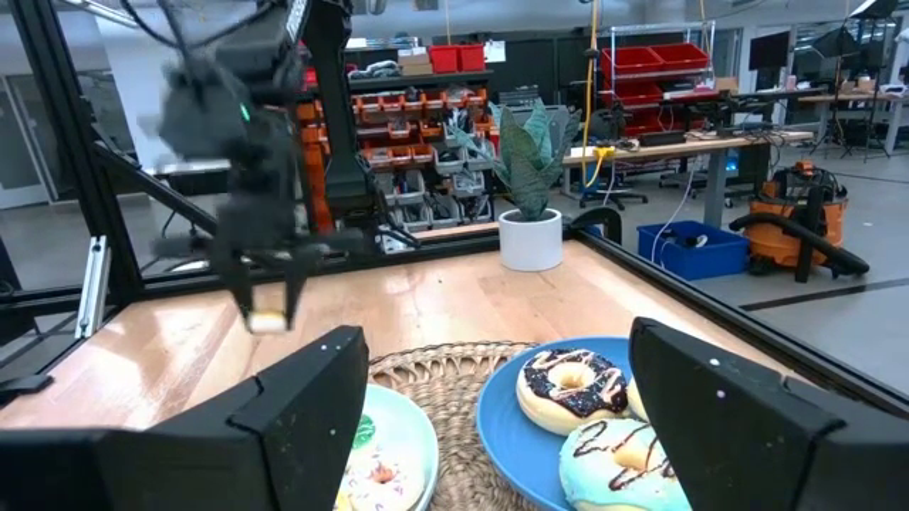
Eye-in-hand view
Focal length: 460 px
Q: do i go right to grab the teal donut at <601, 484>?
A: yes
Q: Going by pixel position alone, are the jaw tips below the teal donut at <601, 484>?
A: no
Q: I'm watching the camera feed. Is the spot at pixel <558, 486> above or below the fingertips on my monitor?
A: below
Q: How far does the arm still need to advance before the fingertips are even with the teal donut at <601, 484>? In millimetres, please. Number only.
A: 91
